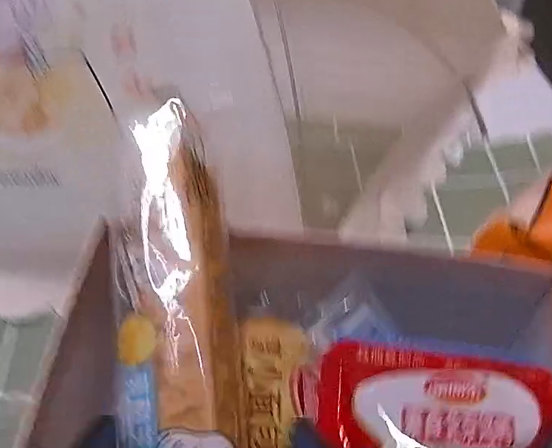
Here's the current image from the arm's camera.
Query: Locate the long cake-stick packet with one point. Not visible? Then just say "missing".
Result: (190,333)
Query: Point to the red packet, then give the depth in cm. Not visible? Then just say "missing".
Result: (440,399), 18.8 centimeters
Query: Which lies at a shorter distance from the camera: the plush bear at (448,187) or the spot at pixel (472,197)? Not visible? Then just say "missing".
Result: missing
